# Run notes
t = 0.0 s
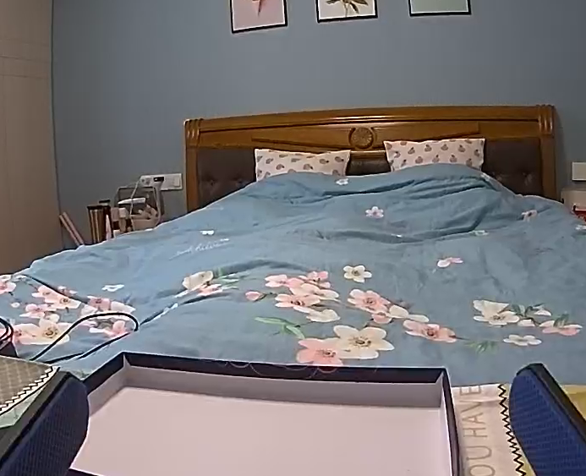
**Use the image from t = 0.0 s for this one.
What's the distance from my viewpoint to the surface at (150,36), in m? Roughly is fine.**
2.6

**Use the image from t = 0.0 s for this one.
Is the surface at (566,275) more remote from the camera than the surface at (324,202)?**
No.

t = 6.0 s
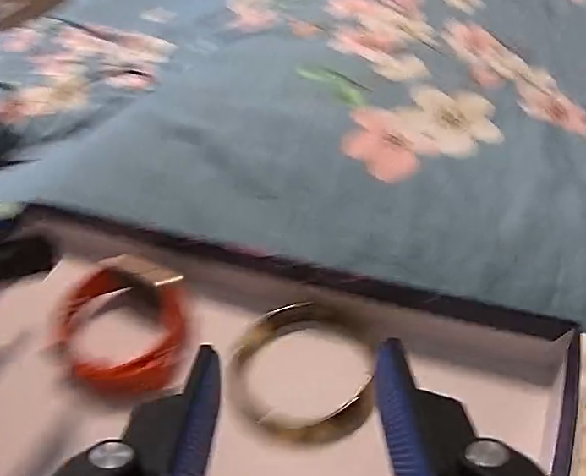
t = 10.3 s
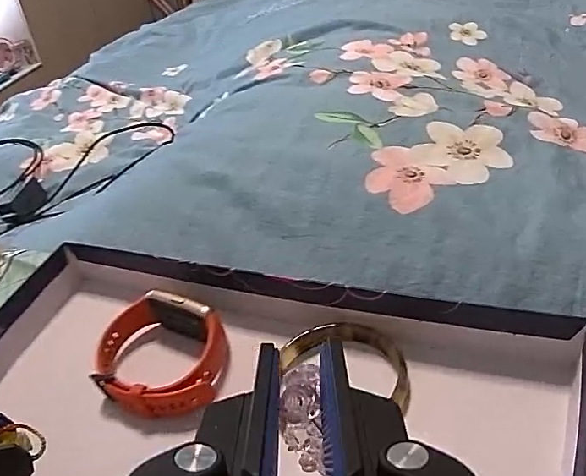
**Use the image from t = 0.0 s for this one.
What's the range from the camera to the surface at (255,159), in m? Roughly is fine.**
2.5

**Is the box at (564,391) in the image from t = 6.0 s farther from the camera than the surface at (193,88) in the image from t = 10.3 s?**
No.

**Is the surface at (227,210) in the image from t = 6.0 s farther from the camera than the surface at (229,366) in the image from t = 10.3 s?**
Yes.

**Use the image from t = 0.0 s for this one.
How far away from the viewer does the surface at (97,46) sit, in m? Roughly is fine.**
2.7

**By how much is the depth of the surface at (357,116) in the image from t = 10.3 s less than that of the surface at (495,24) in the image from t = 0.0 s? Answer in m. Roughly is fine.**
1.7

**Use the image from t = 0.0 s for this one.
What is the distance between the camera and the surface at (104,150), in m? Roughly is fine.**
2.8

